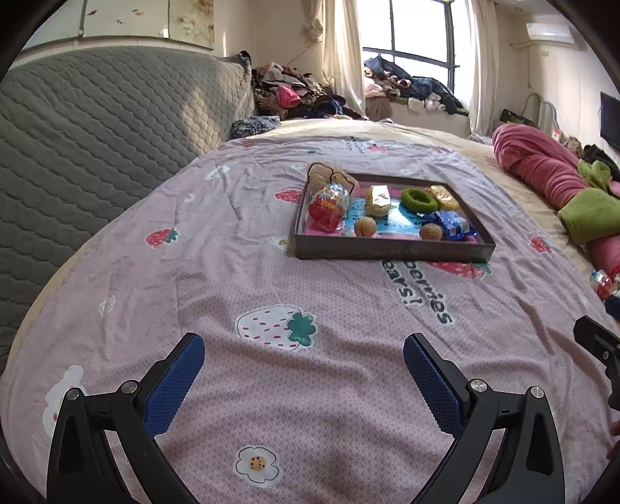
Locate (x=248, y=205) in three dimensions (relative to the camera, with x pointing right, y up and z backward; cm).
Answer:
(-10.8, 11.2, -42.7)

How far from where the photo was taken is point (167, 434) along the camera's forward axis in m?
0.131

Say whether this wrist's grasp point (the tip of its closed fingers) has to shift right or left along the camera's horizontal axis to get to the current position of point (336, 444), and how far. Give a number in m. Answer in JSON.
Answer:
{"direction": "right", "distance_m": 0.021}

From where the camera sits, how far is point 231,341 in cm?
20.7

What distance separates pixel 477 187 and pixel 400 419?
2.019 feet

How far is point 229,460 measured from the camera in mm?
124

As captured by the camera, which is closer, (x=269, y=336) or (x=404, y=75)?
(x=269, y=336)

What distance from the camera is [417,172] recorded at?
53.2 centimetres

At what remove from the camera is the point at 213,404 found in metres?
0.158

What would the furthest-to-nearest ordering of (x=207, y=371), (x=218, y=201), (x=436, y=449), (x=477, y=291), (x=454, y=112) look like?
(x=454, y=112) → (x=218, y=201) → (x=477, y=291) → (x=207, y=371) → (x=436, y=449)

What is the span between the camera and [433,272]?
0.281 metres

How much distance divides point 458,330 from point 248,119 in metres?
1.448

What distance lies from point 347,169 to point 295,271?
36.4 centimetres

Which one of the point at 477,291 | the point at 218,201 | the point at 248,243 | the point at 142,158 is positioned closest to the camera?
the point at 477,291

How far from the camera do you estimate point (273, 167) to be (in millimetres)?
574

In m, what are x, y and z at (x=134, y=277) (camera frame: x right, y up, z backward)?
(-0.244, -0.016, -0.276)

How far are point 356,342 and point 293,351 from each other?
0.057 meters

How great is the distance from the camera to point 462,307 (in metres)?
0.228

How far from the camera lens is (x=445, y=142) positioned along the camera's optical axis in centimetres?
103.3

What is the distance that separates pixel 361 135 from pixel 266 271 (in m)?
0.983

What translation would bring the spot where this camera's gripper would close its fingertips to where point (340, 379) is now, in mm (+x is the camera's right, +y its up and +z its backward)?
(29, -59, -49)

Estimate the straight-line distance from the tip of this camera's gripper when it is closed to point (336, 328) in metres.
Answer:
0.098

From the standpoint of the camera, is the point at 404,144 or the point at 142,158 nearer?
the point at 142,158

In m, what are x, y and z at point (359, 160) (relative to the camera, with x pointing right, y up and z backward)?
(0.143, 0.284, -0.591)

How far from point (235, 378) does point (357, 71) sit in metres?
2.768

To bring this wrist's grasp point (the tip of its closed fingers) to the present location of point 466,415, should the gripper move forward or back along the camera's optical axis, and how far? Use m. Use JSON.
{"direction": "back", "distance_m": 0.077}

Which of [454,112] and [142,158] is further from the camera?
[454,112]
